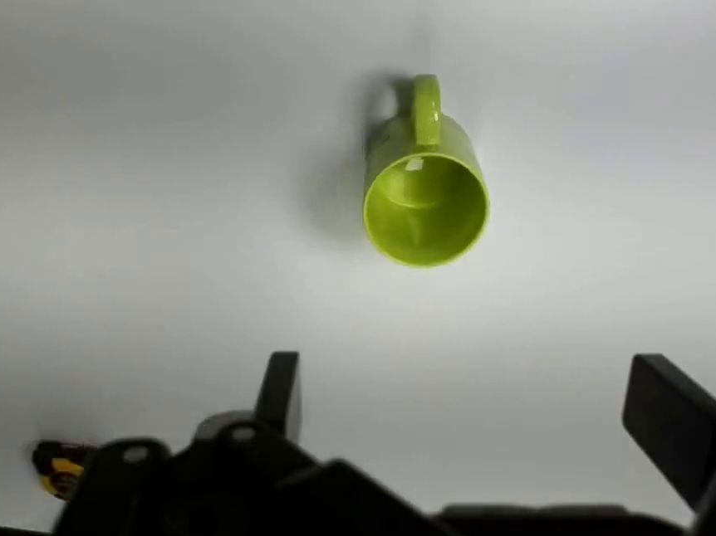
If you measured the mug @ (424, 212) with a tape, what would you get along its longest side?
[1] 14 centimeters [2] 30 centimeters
1
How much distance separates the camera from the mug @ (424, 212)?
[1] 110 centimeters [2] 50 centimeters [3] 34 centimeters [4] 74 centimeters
2
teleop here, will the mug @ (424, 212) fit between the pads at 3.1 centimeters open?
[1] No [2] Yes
1
